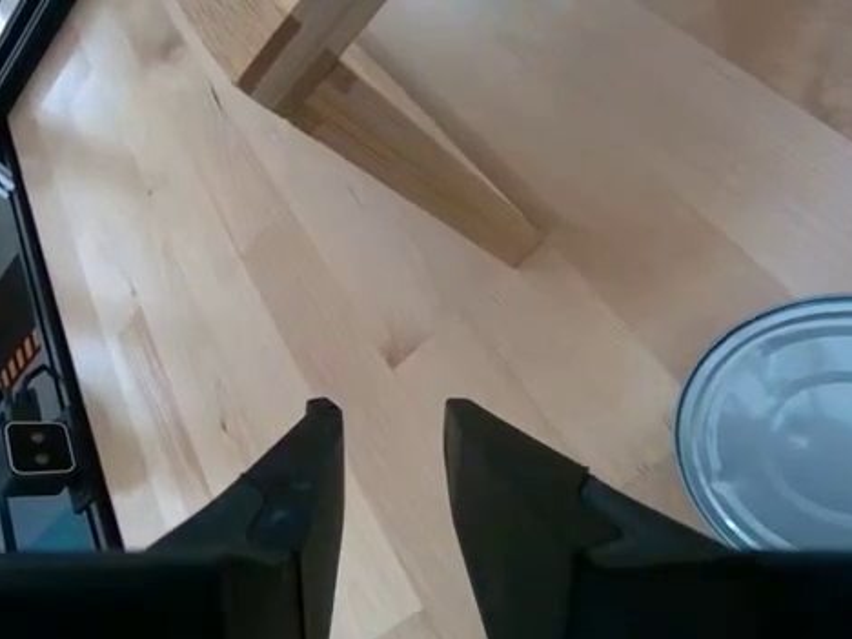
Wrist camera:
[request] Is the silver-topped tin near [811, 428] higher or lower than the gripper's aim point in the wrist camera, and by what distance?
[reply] Down by 3.0cm.
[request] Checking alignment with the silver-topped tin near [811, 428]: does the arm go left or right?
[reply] Right.
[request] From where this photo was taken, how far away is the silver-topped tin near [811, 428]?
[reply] 16.9cm.
